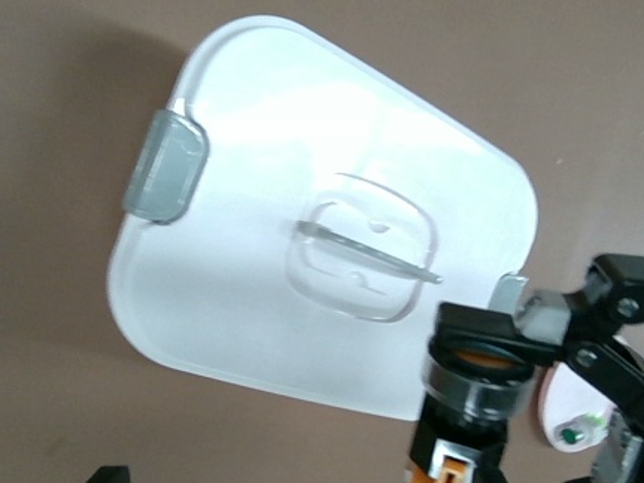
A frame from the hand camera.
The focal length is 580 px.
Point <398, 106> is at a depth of 0.417 meters.
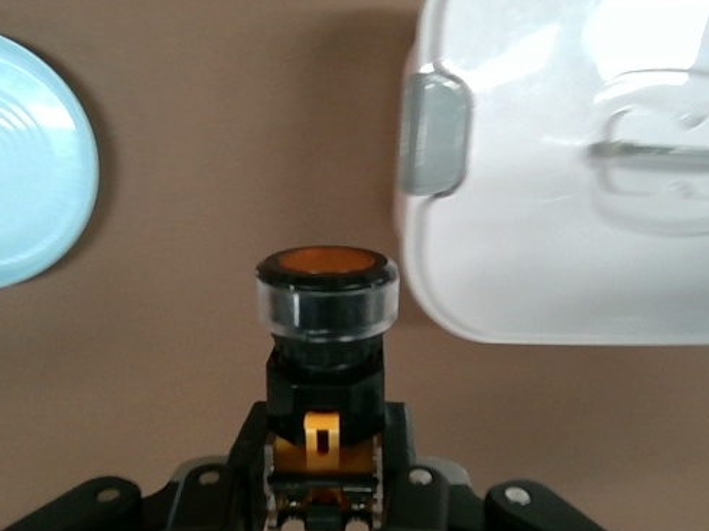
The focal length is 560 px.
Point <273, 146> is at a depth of 0.437 meters.
